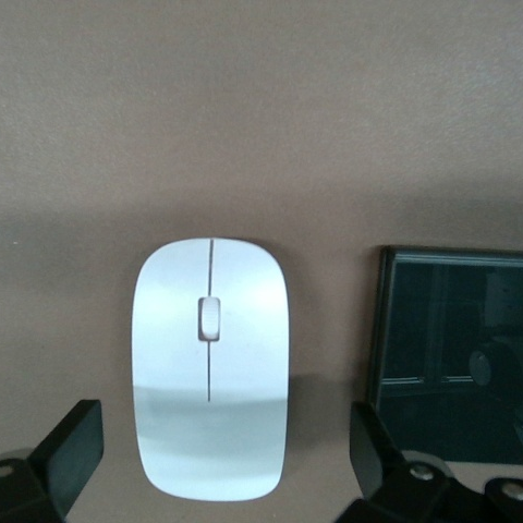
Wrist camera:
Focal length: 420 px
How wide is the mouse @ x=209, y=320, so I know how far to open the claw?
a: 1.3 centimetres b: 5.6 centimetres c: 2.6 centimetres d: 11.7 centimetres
b

